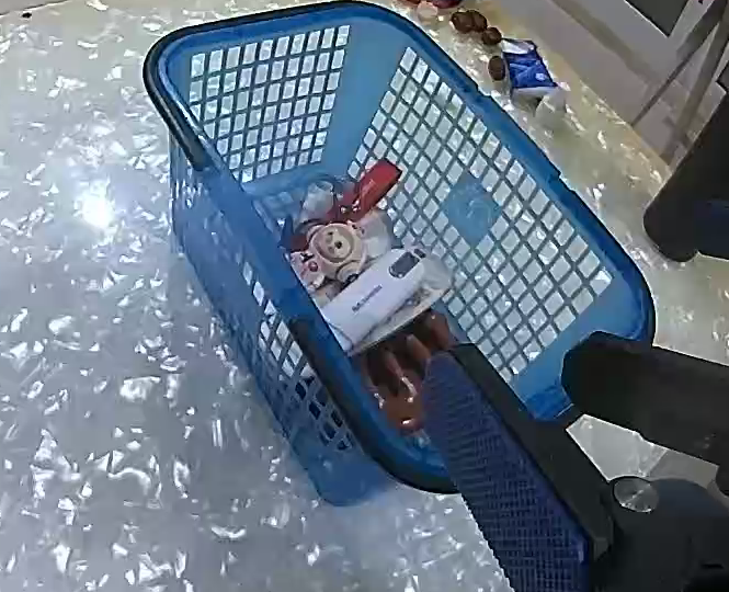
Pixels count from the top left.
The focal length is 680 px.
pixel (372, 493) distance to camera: 15.1in.
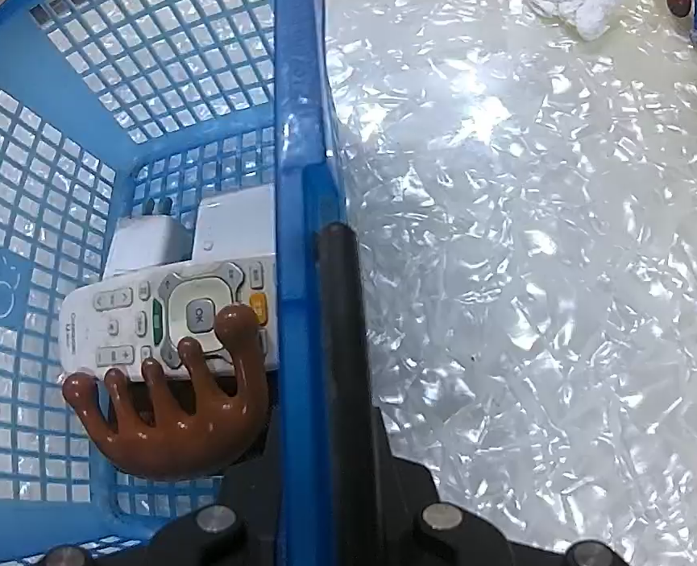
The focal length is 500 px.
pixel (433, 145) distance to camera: 9.7in.
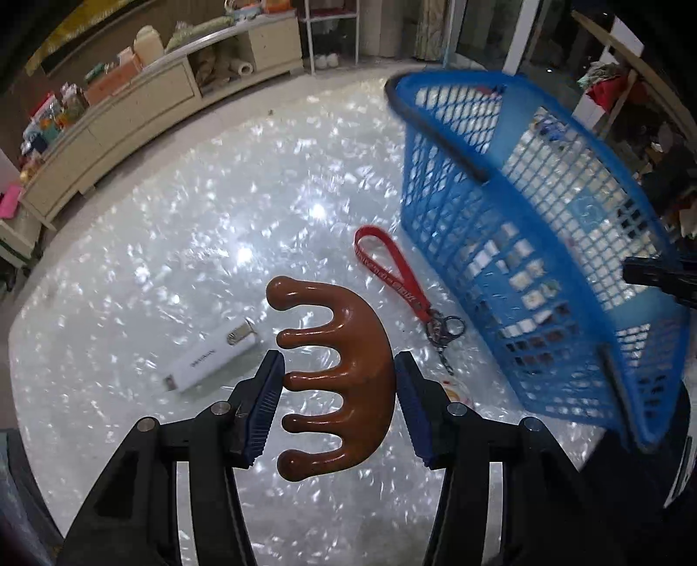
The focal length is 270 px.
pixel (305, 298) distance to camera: 4.7in.
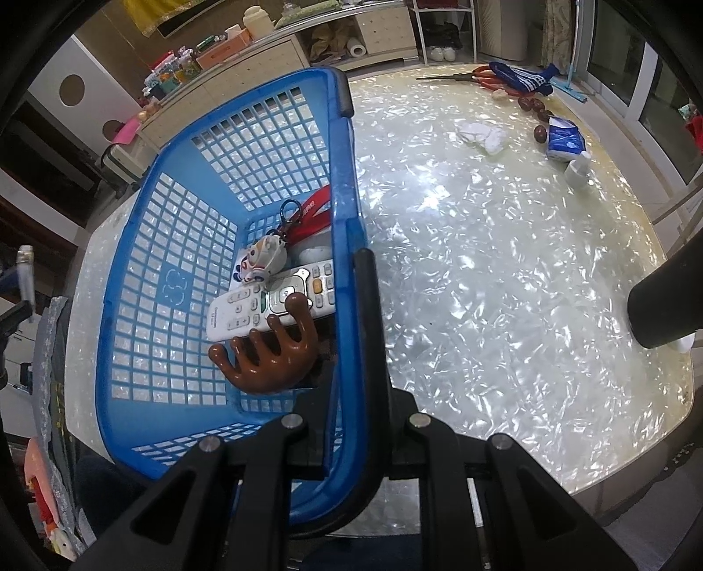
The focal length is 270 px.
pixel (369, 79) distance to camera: 13.7in.
